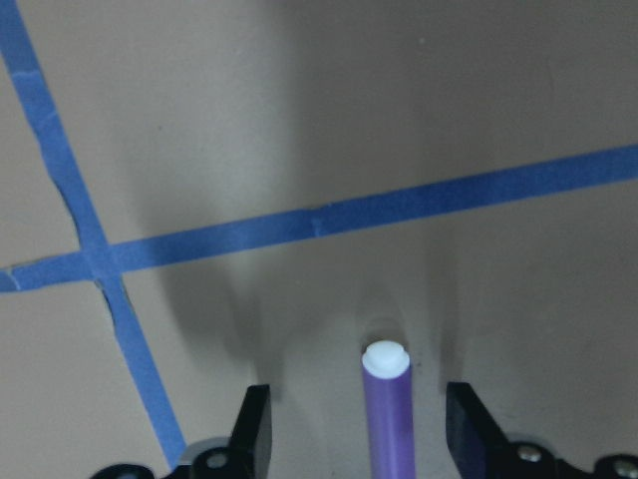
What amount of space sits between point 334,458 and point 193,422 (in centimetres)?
5.4

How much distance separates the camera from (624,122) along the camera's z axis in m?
0.127

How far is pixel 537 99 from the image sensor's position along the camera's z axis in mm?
126

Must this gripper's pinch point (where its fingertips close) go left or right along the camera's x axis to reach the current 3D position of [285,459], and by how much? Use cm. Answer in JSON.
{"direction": "left", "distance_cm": 2.6}

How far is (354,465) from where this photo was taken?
174 millimetres

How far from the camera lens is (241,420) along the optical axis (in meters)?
0.130

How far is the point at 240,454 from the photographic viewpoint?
0.369 ft

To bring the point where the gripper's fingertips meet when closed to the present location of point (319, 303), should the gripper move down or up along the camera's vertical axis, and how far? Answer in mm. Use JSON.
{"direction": "up", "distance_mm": 37}

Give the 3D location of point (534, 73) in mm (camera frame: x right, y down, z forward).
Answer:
(57, -45, 123)

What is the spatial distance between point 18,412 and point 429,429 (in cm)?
15.3

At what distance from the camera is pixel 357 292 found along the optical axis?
14.9 centimetres

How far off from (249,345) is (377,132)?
82mm

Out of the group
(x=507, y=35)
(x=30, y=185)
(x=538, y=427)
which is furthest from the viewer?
(x=538, y=427)

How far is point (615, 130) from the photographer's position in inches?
5.01

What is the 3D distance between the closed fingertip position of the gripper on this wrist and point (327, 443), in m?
0.023

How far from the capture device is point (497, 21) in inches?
4.71

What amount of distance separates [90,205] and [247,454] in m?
0.088

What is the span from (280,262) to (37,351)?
0.311ft

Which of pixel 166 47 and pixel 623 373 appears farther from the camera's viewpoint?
pixel 623 373

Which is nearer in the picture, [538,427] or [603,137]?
[603,137]

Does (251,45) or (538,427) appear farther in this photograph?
(538,427)

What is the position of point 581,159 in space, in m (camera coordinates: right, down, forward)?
(0.073, -0.023, 0.131)

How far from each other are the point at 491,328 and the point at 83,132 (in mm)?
140

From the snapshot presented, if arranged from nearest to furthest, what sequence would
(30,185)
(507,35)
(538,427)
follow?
(507,35) → (30,185) → (538,427)

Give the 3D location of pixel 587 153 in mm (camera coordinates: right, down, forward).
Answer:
(75, -25, 130)

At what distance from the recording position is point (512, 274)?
0.144 m

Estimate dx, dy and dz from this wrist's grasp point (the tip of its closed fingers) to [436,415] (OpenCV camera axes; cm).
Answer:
(2.8, 0.4, 0.4)
